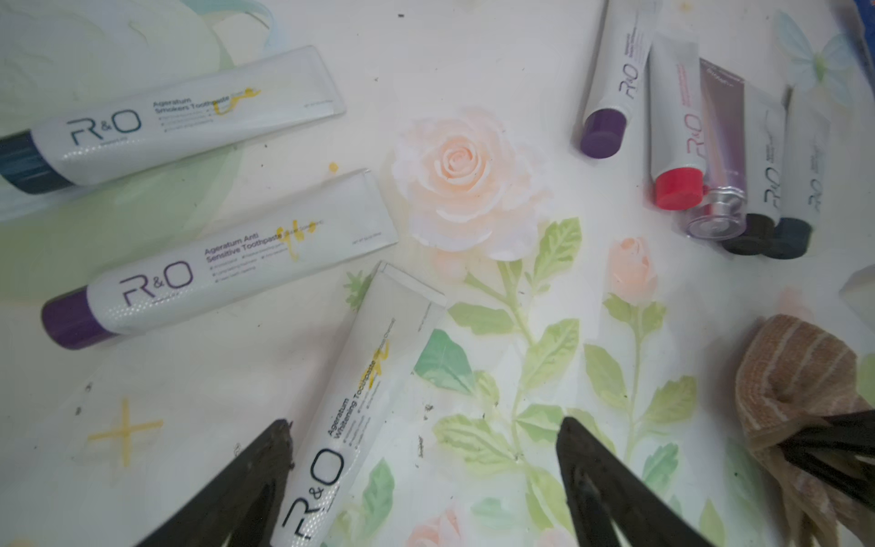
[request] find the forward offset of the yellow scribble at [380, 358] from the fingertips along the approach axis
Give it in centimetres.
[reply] Roughly 7.0 centimetres
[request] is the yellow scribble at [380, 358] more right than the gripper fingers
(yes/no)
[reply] No
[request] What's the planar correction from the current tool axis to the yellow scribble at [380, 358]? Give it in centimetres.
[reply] Left 2.9 centimetres, down 3.2 centimetres
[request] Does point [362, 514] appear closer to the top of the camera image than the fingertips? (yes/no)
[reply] No
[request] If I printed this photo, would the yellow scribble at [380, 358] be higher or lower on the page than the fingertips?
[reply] Higher
